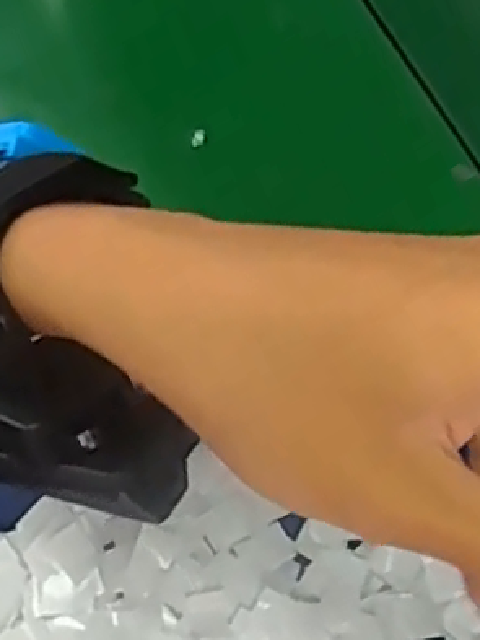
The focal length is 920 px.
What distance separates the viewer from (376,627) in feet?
1.097

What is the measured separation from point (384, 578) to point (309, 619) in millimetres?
33

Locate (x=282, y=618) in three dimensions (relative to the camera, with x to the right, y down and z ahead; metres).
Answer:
(0.016, 0.110, 0.334)

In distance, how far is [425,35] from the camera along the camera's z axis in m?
0.482

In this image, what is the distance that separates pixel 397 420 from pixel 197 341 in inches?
1.68

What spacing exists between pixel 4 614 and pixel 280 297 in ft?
0.718

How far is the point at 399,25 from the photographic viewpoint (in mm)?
490

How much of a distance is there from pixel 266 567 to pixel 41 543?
0.283ft

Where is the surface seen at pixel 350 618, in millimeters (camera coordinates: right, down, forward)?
(41, 111, 335)

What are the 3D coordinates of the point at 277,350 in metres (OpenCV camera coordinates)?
(0.007, 0.006, 0.180)

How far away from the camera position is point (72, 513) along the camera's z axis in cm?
34.8

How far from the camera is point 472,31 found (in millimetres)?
474

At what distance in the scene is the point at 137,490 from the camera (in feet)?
0.788

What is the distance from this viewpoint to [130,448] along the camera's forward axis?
0.241 m

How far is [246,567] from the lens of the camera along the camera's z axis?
0.345 m

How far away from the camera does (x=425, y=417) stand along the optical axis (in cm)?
17.8
